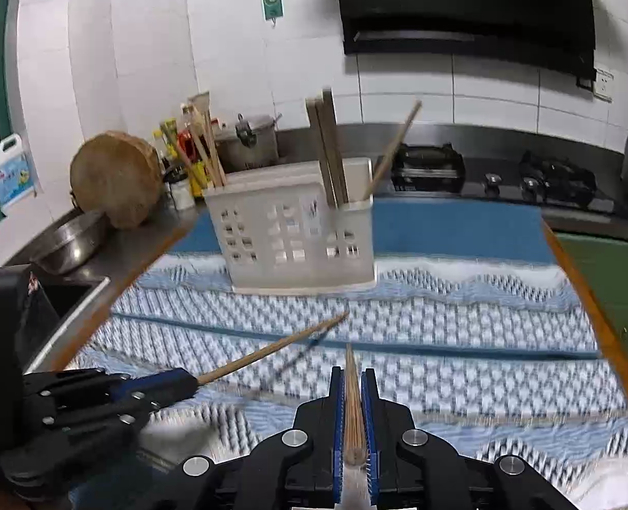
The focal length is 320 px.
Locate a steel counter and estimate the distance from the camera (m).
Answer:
[452,134], 0.991 m

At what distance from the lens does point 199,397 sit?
0.903 feet

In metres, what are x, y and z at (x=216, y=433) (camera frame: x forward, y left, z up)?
(0.239, 0.091, -0.154)

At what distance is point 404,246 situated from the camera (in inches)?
17.77

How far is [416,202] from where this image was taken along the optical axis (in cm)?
53.9

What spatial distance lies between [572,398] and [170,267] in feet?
1.963

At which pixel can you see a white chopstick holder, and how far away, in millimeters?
(293, 237), 356 millimeters

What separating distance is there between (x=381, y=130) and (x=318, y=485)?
45.30 inches

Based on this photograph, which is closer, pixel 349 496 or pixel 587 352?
pixel 349 496

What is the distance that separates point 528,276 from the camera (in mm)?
345

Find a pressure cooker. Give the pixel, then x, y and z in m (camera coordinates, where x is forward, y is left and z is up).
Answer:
[247, 142], at (0.900, 0.204, 0.342)

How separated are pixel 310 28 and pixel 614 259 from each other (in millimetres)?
1206

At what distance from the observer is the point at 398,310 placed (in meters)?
0.335

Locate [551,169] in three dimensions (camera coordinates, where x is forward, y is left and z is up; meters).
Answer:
(0.720, -0.688, 0.285)

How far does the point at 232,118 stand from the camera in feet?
3.908

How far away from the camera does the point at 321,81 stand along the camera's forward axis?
1.040 meters

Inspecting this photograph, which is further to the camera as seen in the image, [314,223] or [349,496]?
[314,223]

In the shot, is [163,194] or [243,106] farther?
[243,106]

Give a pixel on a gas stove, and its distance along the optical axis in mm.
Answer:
(555, 180), 704 mm

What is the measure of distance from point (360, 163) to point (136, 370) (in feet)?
1.189

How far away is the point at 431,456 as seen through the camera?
2.45 inches
